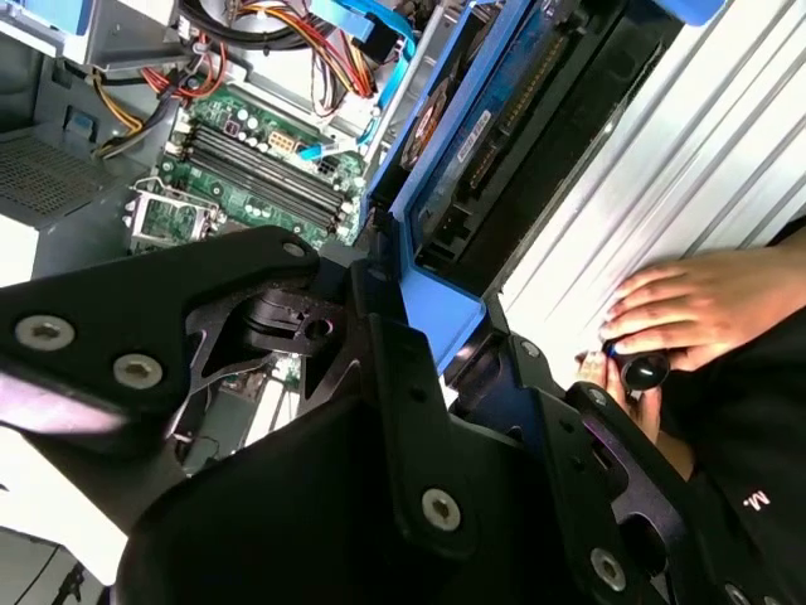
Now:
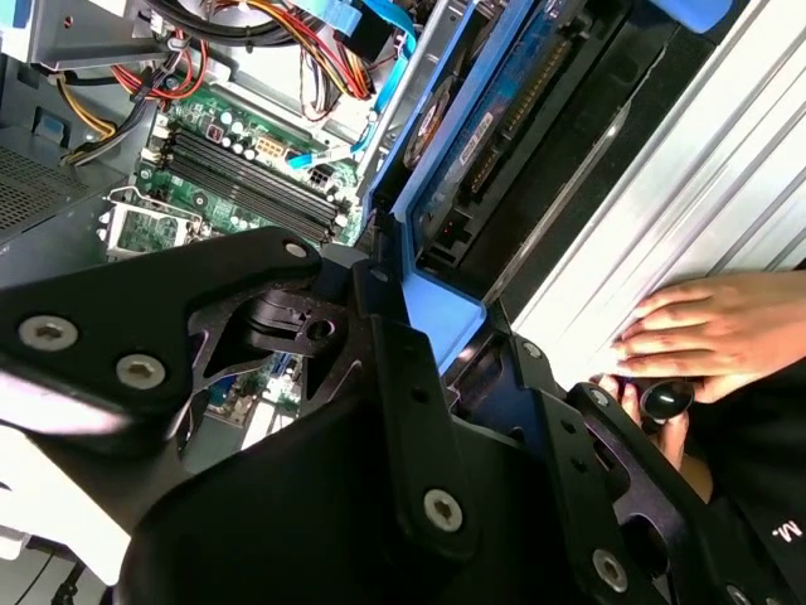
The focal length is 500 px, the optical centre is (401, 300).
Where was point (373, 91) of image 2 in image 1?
[375, 90]
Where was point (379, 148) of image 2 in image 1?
[381, 142]
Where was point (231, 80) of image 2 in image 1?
[246, 80]
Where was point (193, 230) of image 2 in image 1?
[210, 217]
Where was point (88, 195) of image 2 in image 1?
[117, 185]
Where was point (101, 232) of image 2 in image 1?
[127, 219]
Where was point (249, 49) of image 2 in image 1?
[266, 53]
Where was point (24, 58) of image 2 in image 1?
[82, 60]
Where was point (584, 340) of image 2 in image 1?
[571, 320]
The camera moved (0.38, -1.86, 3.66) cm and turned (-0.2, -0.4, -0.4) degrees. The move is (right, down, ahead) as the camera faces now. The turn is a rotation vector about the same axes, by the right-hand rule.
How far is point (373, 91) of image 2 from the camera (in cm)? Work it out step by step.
In image 1: (375, 90)
Lens distortion: small
With the camera's turn undone = (375, 90) rotated by (0.2, 0.4, 0.4) degrees = (380, 88)
Shift in x = 380 − 373 = 7 px, too small to triangulate
Depth by eye ≈ 34.6 cm
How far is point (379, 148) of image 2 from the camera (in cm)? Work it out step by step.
In image 1: (381, 142)
Lens distortion: small
With the camera's turn undone = (381, 142) rotated by (0.2, 0.4, 0.4) degrees = (386, 140)
Shift in y = 140 − 148 = -8 px, too small to triangulate
Depth by eye ≈ 23.8 cm
